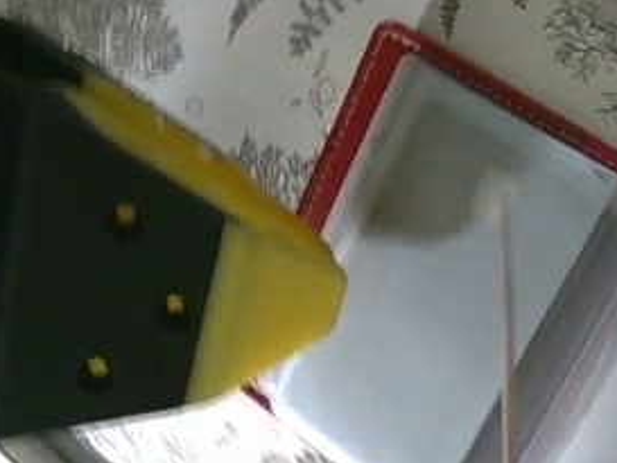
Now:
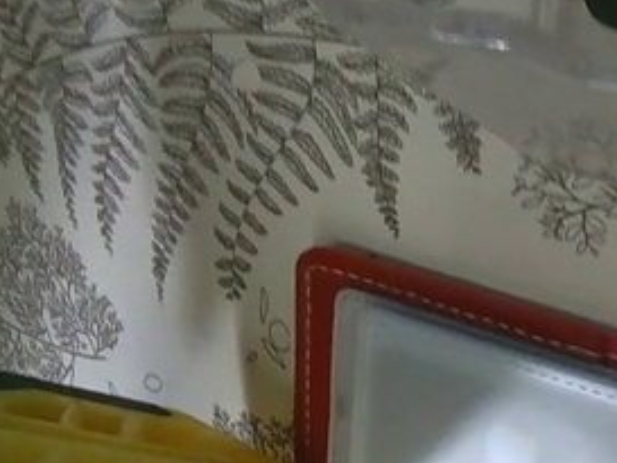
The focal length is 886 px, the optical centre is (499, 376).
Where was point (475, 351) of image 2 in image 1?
[491, 114]
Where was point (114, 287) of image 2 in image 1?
[187, 24]
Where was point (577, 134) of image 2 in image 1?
out of view
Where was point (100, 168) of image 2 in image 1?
out of view
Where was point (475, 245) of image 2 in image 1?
[505, 56]
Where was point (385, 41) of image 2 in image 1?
out of view
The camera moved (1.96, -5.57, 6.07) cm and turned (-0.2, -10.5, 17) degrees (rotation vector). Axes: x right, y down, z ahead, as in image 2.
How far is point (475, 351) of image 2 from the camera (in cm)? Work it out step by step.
Same point in image 1: (491, 114)
Lens distortion: small
With the camera's turn undone = (491, 114) rotated by (0.2, 10.5, -17) degrees = (574, 99)
Shift in y = 99 - 351 = -252 px
Pixels from centre = 99 - 376 = -277 px
Depth = (focal length × move down - pixels from centre × move ahead) / shift = (886 × (-5.57) - (-277) × 6.07) / (-252) = (-4935.02 - (-1681.39)) / (-252) = -3253.63 / (-252) = 12.9 cm
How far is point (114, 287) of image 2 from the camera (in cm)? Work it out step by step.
Same point in image 1: (187, 24)
Lens distortion: small
With the camera's turn undone = (187, 24) rotated by (0.2, 10.5, -17) degrees = (275, 118)
Shift in y = 118 - 287 = -169 px
Pixels from centre = 118 - 376 = -258 px
Depth = (focal length × move down - pixels from centre × move ahead) / shift = (886 × (-5.57) - (-258) × 6.07) / (-169) = (-4935.02 - (-1566.06)) / (-169) = -3368.96 / (-169) = 19.9 cm
